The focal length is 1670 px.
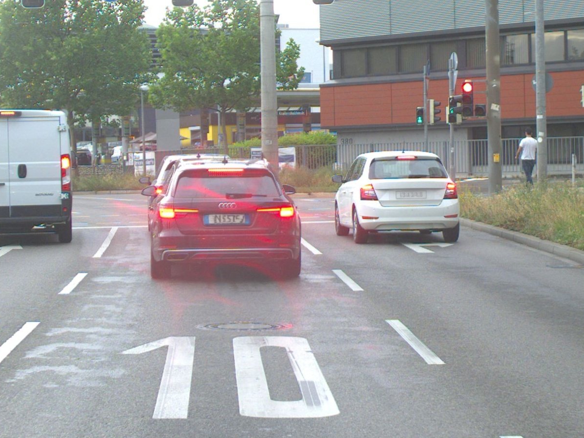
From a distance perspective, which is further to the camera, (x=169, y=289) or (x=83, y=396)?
(x=169, y=289)

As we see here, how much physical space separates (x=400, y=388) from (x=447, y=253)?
41.0 feet

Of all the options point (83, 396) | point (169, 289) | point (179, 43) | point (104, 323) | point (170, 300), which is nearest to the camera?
point (83, 396)

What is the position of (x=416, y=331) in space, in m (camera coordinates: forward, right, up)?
(13.99, 1.05, -0.94)

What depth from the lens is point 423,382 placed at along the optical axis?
35.9ft

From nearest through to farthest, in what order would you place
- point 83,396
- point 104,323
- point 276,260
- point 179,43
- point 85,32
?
point 83,396
point 104,323
point 276,260
point 179,43
point 85,32

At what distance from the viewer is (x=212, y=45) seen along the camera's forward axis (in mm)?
63878

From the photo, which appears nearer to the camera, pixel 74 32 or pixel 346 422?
pixel 346 422

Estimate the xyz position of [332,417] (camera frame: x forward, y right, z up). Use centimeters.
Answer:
(963, 23, -114)

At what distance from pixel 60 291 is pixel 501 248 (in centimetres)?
833

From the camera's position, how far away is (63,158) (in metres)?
27.3

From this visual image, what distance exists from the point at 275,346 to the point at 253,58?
4927cm

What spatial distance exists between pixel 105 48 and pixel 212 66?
23.3 feet

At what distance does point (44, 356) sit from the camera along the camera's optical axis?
12.6 m

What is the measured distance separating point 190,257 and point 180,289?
1.31 meters

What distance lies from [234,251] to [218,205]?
561mm

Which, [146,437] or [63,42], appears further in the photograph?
[63,42]

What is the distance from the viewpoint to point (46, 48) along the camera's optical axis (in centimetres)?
6805

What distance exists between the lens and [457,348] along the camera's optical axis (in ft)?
42.0

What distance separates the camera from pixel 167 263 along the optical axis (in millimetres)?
19483

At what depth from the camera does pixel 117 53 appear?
223 ft

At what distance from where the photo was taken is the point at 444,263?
848 inches

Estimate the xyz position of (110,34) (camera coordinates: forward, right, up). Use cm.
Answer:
(6749, -737, 745)
